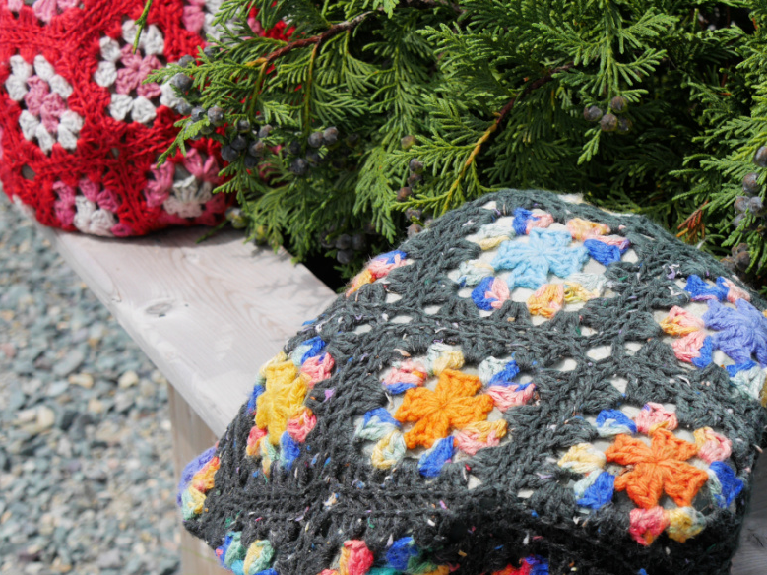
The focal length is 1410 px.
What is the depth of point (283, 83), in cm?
75.2
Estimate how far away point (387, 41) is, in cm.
78.0
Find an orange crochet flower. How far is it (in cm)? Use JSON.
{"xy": [657, 469], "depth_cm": 54.3}
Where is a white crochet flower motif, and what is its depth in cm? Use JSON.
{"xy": [133, 74], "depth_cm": 82.9}
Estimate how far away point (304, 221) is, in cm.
82.4
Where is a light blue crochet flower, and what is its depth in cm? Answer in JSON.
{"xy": [540, 258], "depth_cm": 62.1}
